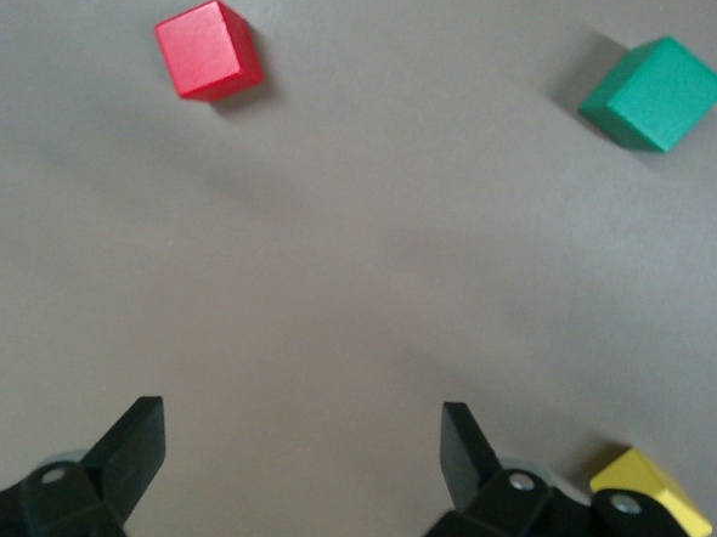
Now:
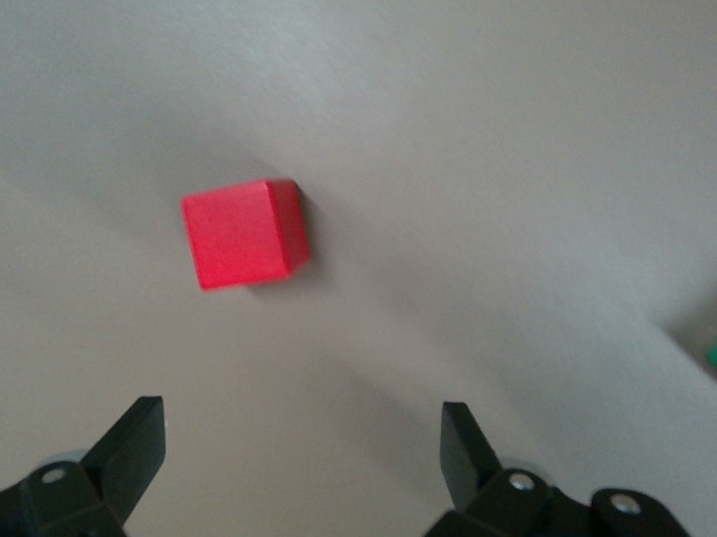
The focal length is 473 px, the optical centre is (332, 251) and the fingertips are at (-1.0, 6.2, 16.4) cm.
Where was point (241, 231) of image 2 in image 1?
[202, 43]
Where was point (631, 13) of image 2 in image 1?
out of view
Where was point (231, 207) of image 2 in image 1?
[191, 24]
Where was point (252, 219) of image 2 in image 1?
[208, 32]
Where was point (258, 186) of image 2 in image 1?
[210, 5]
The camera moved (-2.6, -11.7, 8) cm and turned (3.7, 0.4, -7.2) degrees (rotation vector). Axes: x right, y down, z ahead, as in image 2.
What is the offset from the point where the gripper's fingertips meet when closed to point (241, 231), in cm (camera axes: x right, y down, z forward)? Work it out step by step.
Same point in image 1: (202, 43)
Lens distortion: small
Corrected for the turn = (202, 43) rotated by (-3.7, -0.4, 7.2) degrees = (227, 64)
Parallax in y = 64 - 231 = -167 px
Pixels from centre = 64 - 251 = -187 px
Depth = (focal length * move down - pixels from centre * move ahead) / parallax = (473 * (-11.7) - (-187) * 8) / (-167) = (-5534.1 - (-1496)) / (-167) = -4038.1 / (-167) = 24.2 cm
Right of the camera = (x - centre x) * depth / focal length = (241 - 332) * 24.2 / 473 = -4.7 cm
Down from the camera = (y - centre y) * depth / focal length = (231 - 251) * 24.2 / 473 = -1.0 cm
Offset = (right, down, depth) - fingertips = (-4.7, -1.0, 24.2) - (-1.0, 6.2, 16.4) = (-3.7, -7.2, 7.8) cm
Between the fingers? no
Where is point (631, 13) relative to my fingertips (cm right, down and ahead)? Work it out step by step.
Same point in image 1: out of view, so can't triangulate
Estimated depth ~ 23.6 cm
Right of the camera ~ 15.1 cm
Down from the camera ~ -12.0 cm
Offset = (right, down, depth) - fingertips = (15.1, -12.0, 23.6) - (-1.0, 6.2, 16.4) = (16.1, -18.2, 7.2) cm
Between the fingers? no
